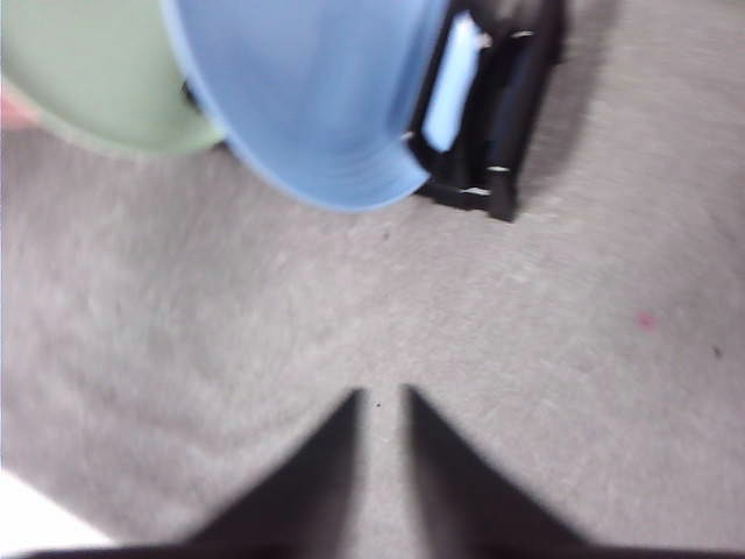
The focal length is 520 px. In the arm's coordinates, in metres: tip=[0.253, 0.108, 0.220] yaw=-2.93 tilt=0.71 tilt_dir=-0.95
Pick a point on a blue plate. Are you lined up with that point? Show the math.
Blue plate: at (316, 93)
Spot straight below the gripper: (489, 415)
Error right in the image ~ -0.072 m
Error up in the image ~ 0.164 m
Image right, in the arm's axes = (cos(yaw), sin(yaw)) = (cos(-2.93), sin(-2.93)) = (-0.978, -0.210)
Image up, in the arm's axes = (-sin(yaw), cos(yaw)) = (0.210, -0.978)
Move = error right * image right + error up * image up = -0.072 * (-0.978, -0.210) + 0.164 * (0.210, -0.978) = (0.105, -0.145) m
Target = tip + move = (0.253, 0.108) + (0.105, -0.145) = (0.358, -0.037) m
Distance to move = sqrt(0.105**2 + (-0.145)**2) = 0.179 m
Lined up (within 0.02 m)? 0.179 >= 0.02, so no
